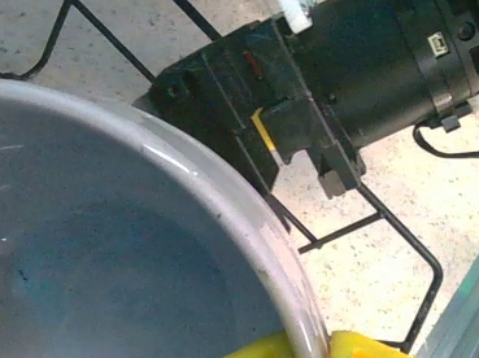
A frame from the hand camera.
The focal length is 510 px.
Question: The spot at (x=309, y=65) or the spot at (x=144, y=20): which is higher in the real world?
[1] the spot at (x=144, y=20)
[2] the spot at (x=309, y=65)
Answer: 2

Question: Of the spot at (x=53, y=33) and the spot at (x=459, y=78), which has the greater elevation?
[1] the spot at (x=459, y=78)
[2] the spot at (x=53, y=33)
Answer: 1

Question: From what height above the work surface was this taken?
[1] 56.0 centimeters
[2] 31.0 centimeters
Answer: 2

